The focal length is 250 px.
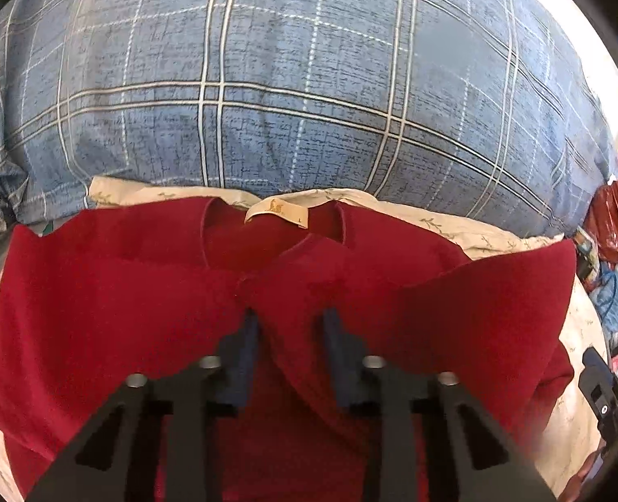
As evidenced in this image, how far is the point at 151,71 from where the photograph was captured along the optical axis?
0.13 metres

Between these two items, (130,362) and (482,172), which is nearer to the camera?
(130,362)

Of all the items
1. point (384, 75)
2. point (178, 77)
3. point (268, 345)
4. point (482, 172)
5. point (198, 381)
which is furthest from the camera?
point (482, 172)

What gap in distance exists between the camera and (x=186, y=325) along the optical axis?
10.8 cm

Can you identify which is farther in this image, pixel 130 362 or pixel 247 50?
pixel 247 50

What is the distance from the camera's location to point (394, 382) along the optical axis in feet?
0.22

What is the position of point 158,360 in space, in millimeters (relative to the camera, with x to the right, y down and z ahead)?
(-68, 50, 91)

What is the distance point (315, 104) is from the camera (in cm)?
17.0

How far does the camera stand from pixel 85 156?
0.469 ft

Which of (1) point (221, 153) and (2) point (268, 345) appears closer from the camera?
(2) point (268, 345)

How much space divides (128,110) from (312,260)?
0.18m

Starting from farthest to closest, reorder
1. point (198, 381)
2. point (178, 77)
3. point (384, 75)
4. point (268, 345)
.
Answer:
point (384, 75), point (178, 77), point (268, 345), point (198, 381)

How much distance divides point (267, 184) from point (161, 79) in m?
0.13

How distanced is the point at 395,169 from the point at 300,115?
0.10 meters

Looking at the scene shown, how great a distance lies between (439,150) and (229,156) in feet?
0.64

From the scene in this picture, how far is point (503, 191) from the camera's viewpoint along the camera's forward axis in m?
0.24

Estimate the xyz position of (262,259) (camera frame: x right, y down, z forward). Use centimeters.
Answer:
(-2.8, 0.5, 15.2)

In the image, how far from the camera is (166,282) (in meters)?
0.12

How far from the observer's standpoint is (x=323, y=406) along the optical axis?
90 millimetres

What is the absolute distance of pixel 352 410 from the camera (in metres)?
0.07

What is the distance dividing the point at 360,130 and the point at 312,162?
1.95 inches

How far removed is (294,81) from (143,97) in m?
0.12

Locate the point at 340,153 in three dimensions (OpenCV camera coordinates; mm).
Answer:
(27, -82, 199)
